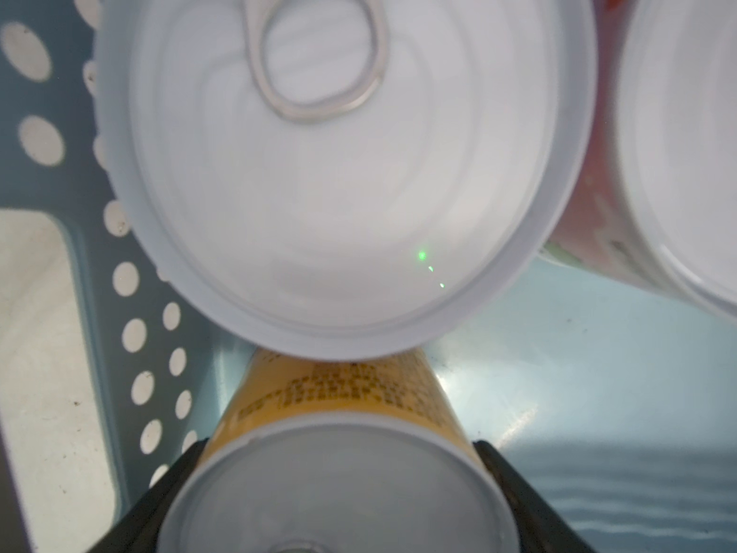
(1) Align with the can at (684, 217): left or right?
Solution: right
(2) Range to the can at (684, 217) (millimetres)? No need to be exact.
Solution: about 51 millimetres
